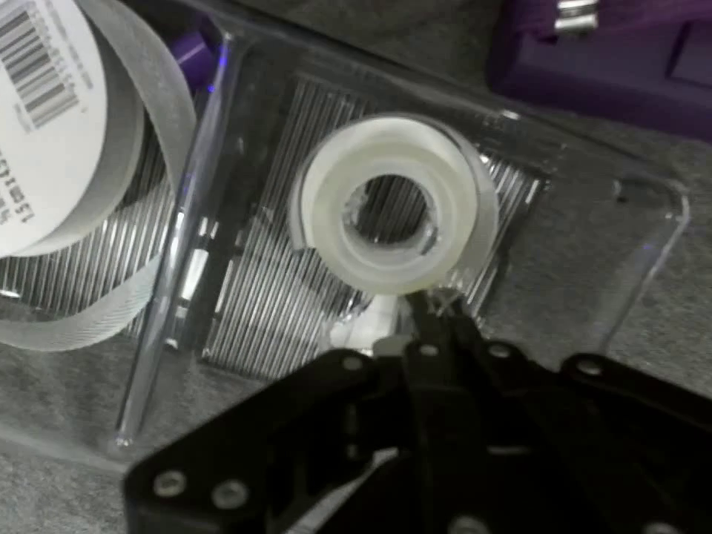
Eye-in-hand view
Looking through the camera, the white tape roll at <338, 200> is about 16.1cm away.
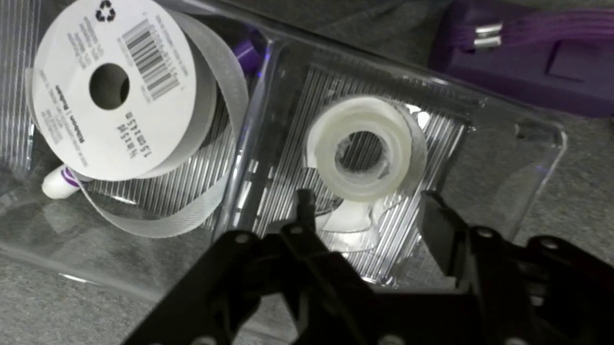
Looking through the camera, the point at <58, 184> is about 18.2cm away.
